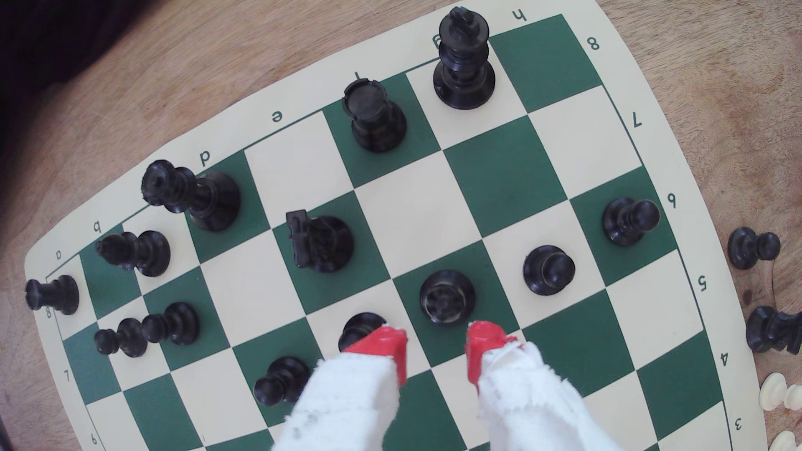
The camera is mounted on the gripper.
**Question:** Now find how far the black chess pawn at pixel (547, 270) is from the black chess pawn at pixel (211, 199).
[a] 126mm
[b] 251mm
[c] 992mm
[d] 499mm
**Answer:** [a]

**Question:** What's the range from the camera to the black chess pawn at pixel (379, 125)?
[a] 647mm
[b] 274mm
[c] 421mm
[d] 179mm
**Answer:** [d]

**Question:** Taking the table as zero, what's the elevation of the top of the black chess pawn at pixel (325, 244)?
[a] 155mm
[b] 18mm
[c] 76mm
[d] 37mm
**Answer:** [d]

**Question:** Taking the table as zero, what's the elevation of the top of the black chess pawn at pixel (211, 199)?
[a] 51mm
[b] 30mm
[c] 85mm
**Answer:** [a]

